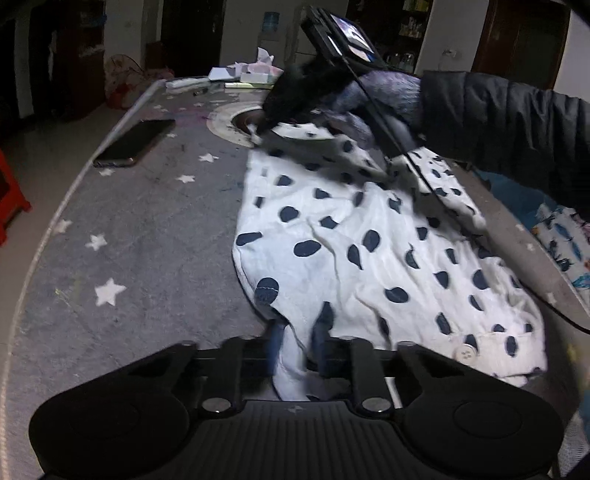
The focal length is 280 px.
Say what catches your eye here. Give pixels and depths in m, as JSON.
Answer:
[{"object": "polka-dot garment", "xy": [368, 251], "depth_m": 0.229}, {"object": "bench", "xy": [147, 240], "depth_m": 0.214}]

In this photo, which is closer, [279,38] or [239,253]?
[239,253]

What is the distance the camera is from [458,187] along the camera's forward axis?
1.286ft

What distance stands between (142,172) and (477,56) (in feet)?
8.93

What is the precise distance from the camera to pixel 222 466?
0.129ft

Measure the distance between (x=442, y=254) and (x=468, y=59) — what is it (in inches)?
104.97

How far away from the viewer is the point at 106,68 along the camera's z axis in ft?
7.78

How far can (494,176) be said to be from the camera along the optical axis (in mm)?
1025

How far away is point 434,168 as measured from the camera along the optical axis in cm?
42.1

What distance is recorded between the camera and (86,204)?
237 mm

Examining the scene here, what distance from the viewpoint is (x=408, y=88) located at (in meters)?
0.21

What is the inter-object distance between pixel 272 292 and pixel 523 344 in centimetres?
23.4

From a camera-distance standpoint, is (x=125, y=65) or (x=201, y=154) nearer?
(x=201, y=154)

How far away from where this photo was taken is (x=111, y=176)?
278 millimetres

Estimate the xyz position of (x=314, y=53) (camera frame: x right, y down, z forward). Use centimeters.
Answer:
(29.4, -329.8, 348.8)

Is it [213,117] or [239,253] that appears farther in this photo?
[213,117]

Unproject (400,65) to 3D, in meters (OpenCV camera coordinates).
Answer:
(1.080, -2.010, 2.168)

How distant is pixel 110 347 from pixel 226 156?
0.28 metres
